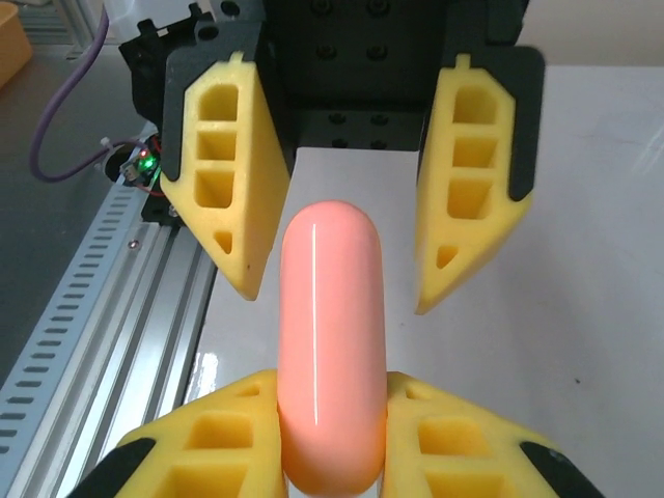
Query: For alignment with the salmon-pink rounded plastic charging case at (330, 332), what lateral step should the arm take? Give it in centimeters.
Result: 0.1 cm left
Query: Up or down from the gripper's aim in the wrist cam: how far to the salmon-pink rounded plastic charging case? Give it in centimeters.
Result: 2.6 cm up
